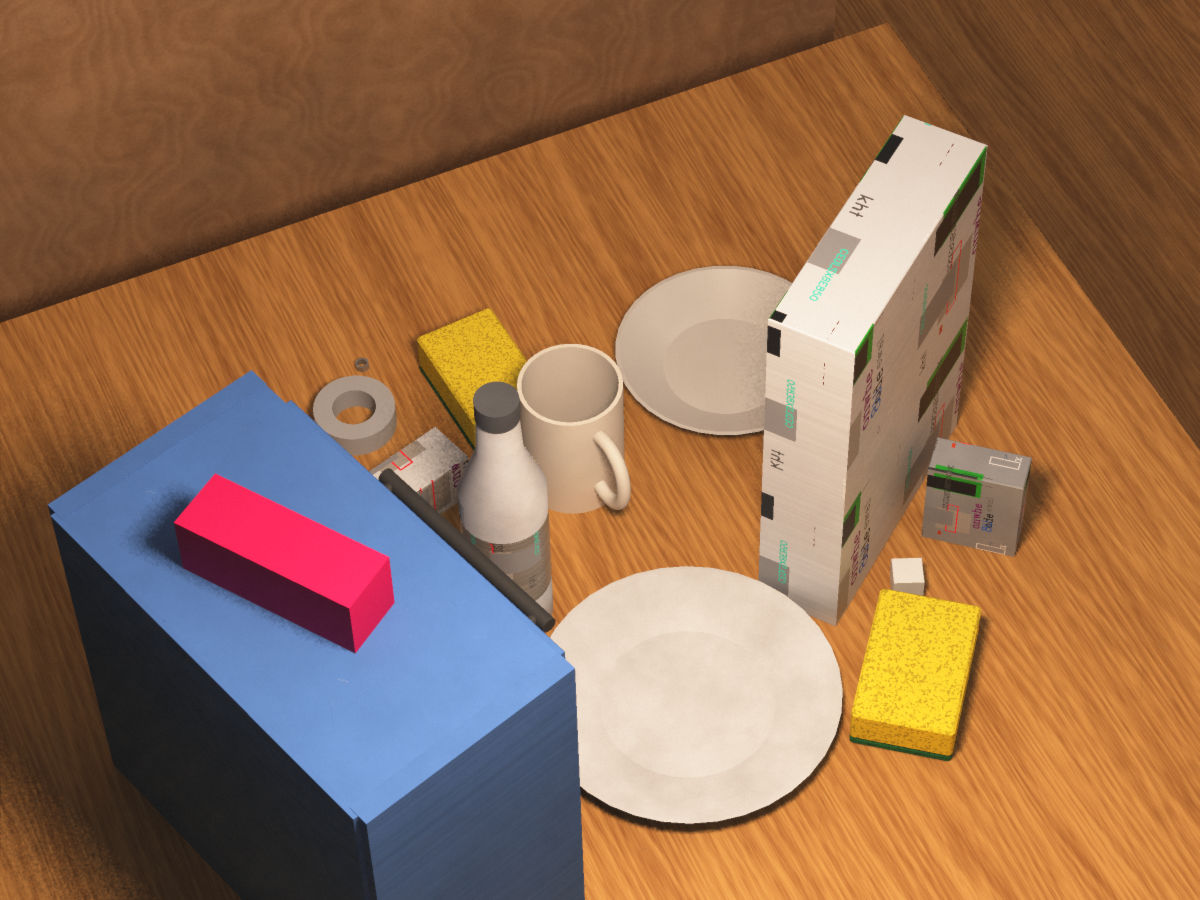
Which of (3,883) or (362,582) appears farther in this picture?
(3,883)

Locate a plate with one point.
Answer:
(698, 693)

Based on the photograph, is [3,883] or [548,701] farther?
[3,883]

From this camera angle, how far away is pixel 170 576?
1.918 metres

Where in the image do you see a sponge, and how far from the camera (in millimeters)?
[915,674], 2160 millimeters

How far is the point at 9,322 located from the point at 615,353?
45.8 cm

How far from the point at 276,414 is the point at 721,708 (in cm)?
39.5

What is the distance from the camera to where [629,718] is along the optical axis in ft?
7.147

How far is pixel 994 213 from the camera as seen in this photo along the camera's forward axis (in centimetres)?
246.4

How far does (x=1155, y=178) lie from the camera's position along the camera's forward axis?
3477 millimetres

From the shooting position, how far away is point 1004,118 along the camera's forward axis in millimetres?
3537

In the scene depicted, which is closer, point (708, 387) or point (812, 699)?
point (812, 699)

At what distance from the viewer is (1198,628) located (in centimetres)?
222.1

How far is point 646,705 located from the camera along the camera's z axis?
7.168ft

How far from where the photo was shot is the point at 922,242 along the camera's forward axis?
2.050 m

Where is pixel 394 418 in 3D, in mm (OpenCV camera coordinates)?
(-150, -23, 2333)

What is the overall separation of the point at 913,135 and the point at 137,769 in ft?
2.175

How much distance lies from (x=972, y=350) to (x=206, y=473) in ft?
2.197

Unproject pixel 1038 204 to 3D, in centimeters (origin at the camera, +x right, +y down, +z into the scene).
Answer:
(47.4, -26.5, 345.7)
